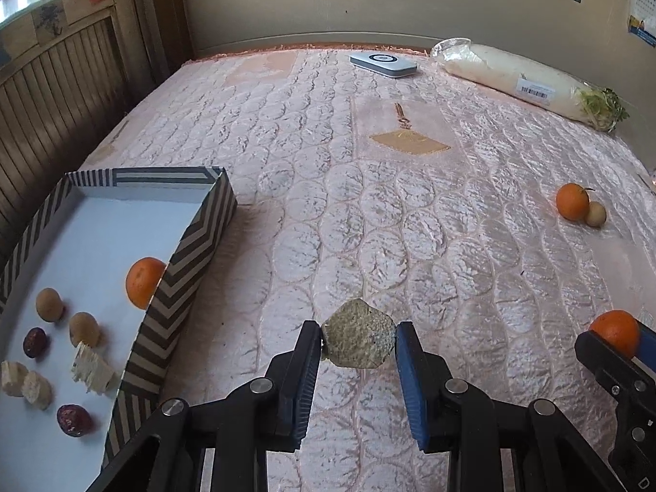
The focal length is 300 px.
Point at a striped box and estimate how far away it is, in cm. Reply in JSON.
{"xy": [187, 254], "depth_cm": 14.8}
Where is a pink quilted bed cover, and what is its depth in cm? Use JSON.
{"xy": [409, 216], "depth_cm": 20.8}
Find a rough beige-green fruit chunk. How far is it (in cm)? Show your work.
Position in the image: (359, 340)
Endpoints: (358, 298), (358, 369)
Size in the image = 369 - 298 = 71 px
Physical size ~ 2.9 cm
Depth = focal length * physical size / size in the image = 300 * 2.9 / 71 = 12.3 cm
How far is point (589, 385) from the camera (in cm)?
13.4
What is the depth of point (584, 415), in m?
0.124
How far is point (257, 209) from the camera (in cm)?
20.7
